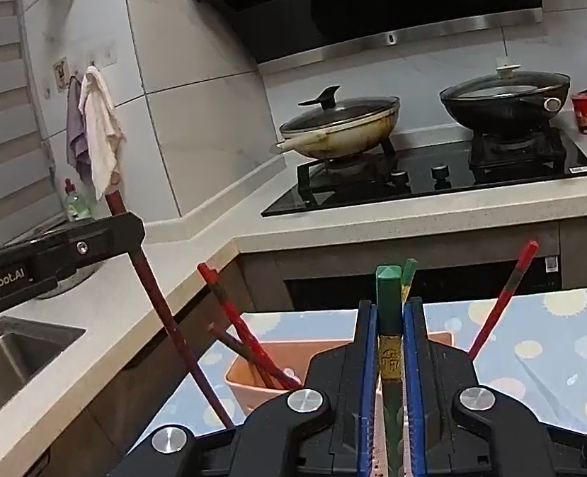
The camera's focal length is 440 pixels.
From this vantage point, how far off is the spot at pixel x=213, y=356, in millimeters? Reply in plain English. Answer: From the lens, the spot at pixel x=213, y=356 is about 661mm away.
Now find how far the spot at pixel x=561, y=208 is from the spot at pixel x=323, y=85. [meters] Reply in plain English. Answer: The spot at pixel x=561, y=208 lies at a distance from the spot at pixel x=323, y=85 of about 0.896m.
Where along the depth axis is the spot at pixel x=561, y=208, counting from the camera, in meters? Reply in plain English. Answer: The distance between the lens and the spot at pixel x=561, y=208 is 0.674m.
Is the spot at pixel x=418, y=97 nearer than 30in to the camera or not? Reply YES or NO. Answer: NO
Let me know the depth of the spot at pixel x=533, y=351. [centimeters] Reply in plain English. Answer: From the viewpoint of this photo, the spot at pixel x=533, y=351 is 45.1cm away.
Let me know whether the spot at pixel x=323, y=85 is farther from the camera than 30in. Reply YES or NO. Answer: YES
